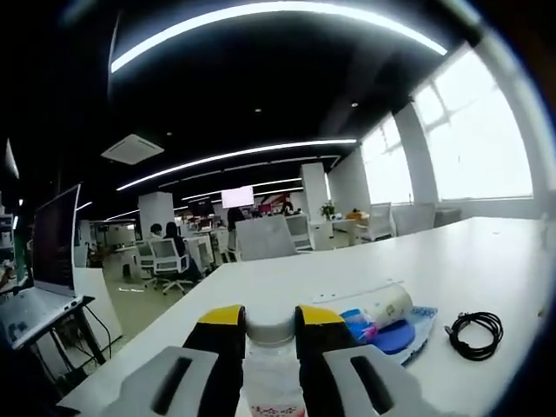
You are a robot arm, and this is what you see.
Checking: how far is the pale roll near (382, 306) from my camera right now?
0.264 meters.
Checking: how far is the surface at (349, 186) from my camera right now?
5.560 meters.
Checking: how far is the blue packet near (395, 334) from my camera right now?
0.223 meters.
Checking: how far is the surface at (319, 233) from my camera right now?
3.238 meters.
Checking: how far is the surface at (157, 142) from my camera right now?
3.042 meters.
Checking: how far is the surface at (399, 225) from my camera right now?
1.530 meters.
